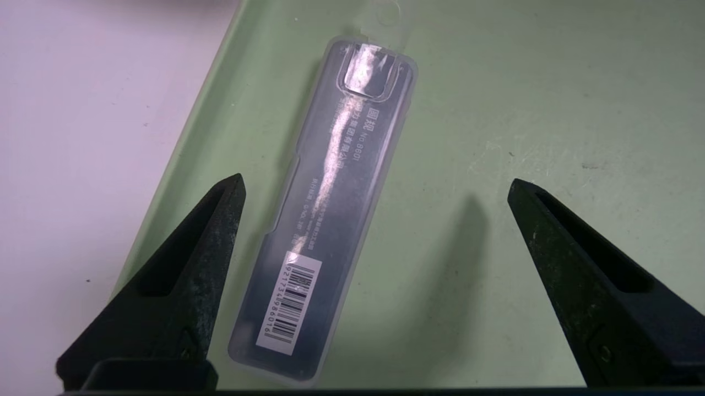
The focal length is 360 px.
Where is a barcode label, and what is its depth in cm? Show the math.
Location: (289, 298)
Edge pixels: (273, 350), (304, 256)
Size in pixels = sqrt((304 - 273)^2 + (350 - 256)^2) = 99 px
Physical size ≈ 3.4 cm
Distance from the camera = focal length * physical size / size in pixels = 360 * 3.4 / 99 = 12.4 cm
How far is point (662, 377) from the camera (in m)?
0.06
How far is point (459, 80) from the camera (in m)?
0.15
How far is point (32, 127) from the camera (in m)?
0.15
